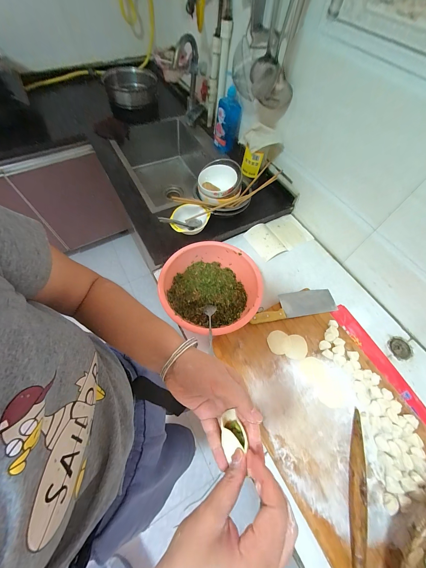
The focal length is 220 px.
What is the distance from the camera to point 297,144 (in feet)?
2.47

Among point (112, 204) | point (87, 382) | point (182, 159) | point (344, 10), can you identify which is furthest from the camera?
point (112, 204)

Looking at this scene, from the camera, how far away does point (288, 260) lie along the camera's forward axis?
780 millimetres

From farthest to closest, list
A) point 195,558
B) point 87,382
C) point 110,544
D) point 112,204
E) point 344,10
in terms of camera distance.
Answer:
point 112,204 → point 344,10 → point 110,544 → point 87,382 → point 195,558

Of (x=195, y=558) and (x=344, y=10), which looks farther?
(x=344, y=10)

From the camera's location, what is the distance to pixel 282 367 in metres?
0.59

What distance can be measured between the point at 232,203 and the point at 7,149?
115.3cm

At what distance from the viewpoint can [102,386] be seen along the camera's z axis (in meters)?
0.30

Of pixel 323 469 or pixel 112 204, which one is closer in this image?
pixel 323 469

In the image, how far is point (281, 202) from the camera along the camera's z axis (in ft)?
2.91

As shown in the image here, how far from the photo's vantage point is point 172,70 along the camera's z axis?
925 millimetres

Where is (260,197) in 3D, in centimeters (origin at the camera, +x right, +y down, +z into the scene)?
(19.2, -34.7, 88.2)

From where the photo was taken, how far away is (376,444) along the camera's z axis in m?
0.51

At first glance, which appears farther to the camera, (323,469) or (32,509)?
(323,469)

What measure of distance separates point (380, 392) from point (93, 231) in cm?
167.5

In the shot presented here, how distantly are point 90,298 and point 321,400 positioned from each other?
1.908 ft

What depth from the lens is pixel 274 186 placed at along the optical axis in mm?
861

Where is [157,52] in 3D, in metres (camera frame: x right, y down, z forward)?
(-0.222, -0.926, 0.884)

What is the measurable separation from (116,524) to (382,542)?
0.52m

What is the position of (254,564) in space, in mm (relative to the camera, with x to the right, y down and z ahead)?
(28, 188, 147)

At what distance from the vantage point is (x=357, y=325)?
686 millimetres

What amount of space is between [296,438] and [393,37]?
89.3 cm

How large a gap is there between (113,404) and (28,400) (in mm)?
129
